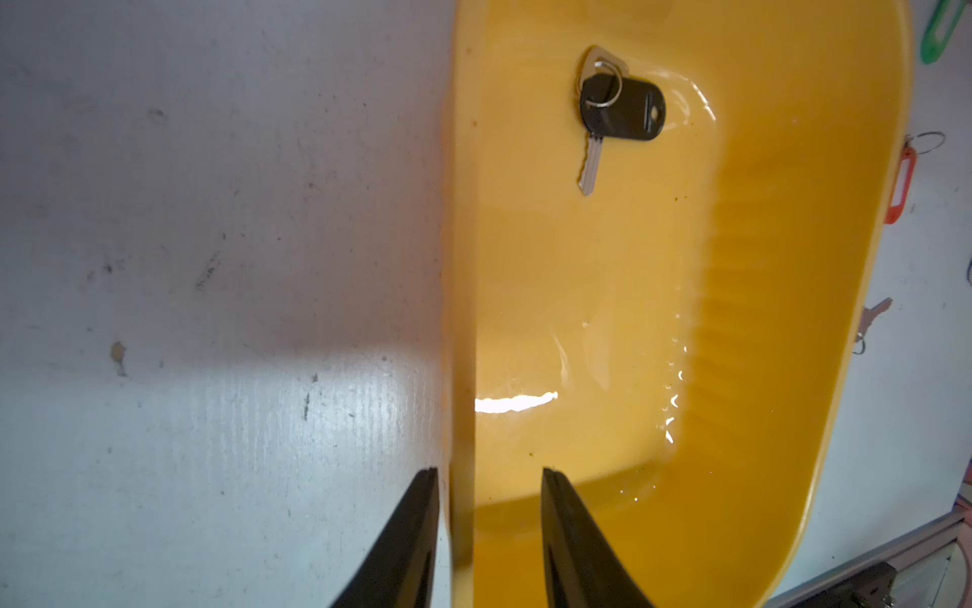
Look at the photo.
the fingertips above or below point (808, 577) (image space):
Above.
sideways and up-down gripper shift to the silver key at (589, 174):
Right: 4.4 cm and up: 6.7 cm.
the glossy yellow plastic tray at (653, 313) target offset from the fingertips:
Right: 8.5 cm, up: 0.3 cm and forward: 9.0 cm.
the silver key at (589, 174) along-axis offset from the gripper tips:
9.1 cm.
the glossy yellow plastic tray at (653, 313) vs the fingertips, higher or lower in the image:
Higher.
